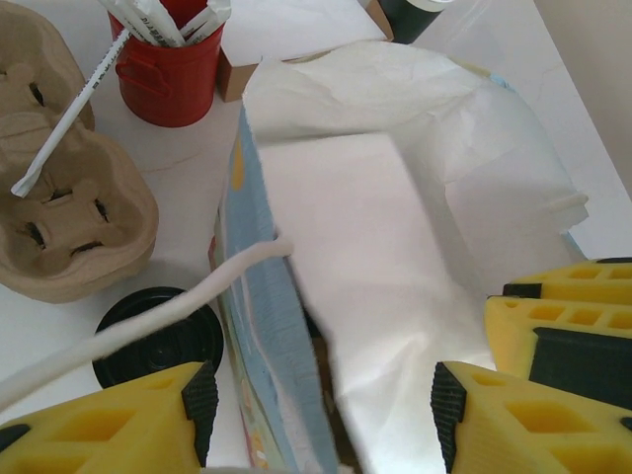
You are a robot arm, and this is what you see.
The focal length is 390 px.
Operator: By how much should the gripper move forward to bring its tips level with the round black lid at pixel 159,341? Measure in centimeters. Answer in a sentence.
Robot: Depth-wise, along the approach, the round black lid at pixel 159,341 lies in front of the fingers by 16 cm.
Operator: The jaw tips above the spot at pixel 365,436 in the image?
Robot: Yes.
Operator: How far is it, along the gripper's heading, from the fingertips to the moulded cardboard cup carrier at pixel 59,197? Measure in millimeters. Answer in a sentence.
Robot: Only counting the approach direction, the moulded cardboard cup carrier at pixel 59,197 is forward of the fingertip plane by 202 mm.
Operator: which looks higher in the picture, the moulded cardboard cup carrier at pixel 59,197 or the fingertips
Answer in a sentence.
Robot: The moulded cardboard cup carrier at pixel 59,197 is higher in the picture.
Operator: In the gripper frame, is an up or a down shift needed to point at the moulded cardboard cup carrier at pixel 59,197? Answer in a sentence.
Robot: In the gripper's frame, pointing straight at the moulded cardboard cup carrier at pixel 59,197 requires the gripper to move down.
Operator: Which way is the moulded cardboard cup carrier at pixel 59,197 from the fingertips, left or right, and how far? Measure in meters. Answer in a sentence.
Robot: The lateral offset of the moulded cardboard cup carrier at pixel 59,197 from the gripper fingertips is 0.20 m left.
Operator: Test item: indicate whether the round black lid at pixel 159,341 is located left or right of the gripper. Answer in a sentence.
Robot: To grasp the round black lid at pixel 159,341, the jaws have to slide left.
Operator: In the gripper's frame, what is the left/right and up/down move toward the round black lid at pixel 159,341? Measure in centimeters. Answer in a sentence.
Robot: In gripper coordinates, pointing the fingers straight at the round black lid at pixel 159,341 calls for a shift of 12 cm left and 13 cm down.
